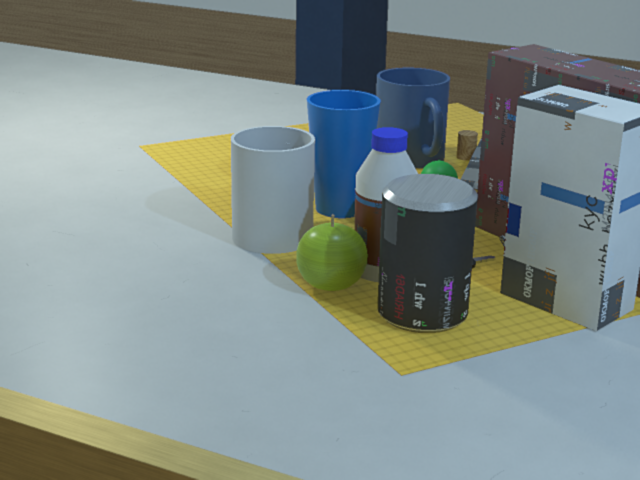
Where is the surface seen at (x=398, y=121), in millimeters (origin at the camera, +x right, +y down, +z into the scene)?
(87, -131, 1209)

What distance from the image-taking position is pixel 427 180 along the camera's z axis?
86.8 centimetres

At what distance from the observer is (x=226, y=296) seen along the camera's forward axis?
0.921 meters

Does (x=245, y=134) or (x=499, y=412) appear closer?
(x=499, y=412)

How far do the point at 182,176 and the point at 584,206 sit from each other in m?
0.494

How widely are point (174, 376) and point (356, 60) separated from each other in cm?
288.8

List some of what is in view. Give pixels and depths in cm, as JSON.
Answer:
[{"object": "can", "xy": [426, 252], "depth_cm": 83.4}, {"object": "box", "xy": [574, 206], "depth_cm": 85.5}]

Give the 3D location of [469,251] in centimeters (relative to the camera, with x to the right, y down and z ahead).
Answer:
(11.6, 0.9, 85.2)

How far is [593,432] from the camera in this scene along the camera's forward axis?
0.740m

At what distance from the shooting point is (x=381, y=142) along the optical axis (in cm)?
91.4

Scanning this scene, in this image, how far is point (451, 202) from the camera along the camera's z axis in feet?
2.705

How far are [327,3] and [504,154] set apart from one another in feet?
8.262

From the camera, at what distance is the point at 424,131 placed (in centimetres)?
121.2

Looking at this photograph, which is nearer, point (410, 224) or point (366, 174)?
point (410, 224)

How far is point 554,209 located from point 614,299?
0.289 ft

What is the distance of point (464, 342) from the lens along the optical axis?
852 millimetres

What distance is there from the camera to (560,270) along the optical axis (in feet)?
2.892

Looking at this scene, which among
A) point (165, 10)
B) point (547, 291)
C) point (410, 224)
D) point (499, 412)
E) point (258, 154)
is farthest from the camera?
point (165, 10)
